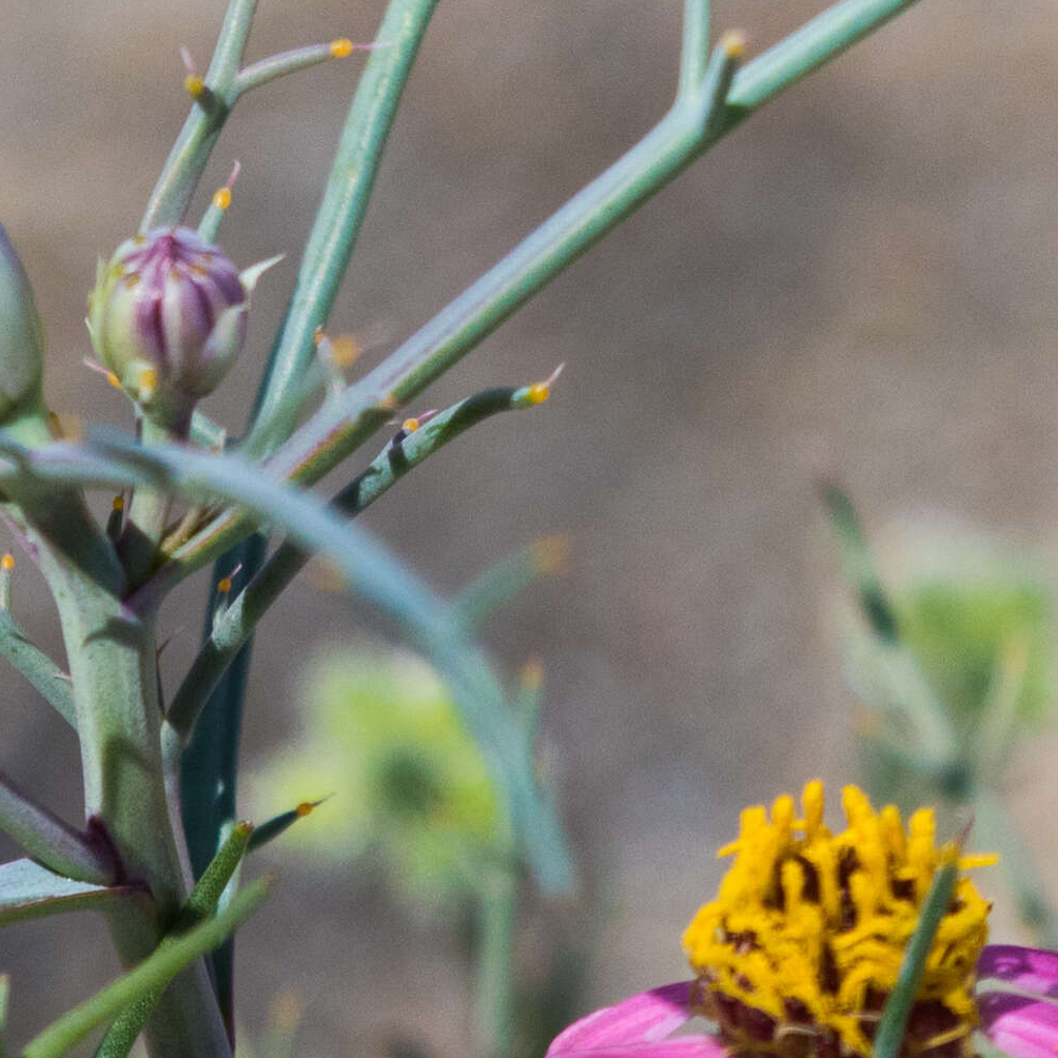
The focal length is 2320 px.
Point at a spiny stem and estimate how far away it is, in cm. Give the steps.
Pixel: (295, 556)
Opposite edges: (165, 707), (542, 384)
Size in pixels = √((542 - 165)² + (707 - 384)²) = 496 px
Physical size ≈ 1.6 cm
Depth = focal length · physical size / size in pixels = 2320 · 1.6 / 496 = 7.5 cm
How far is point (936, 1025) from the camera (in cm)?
8.4
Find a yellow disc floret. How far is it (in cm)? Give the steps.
Pixel: (833, 932)
Opposite edges: (690, 960), (985, 902)
Size in pixels = √((985 - 690)² + (960 - 902)²) = 301 px
Physical size ≈ 1.1 cm
Depth = focal length · physical size / size in pixels = 2320 · 1.1 / 301 = 8.5 cm
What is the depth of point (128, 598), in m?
0.07
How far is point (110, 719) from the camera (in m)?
0.07
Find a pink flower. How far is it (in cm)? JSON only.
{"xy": [826, 1016], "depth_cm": 8.5}
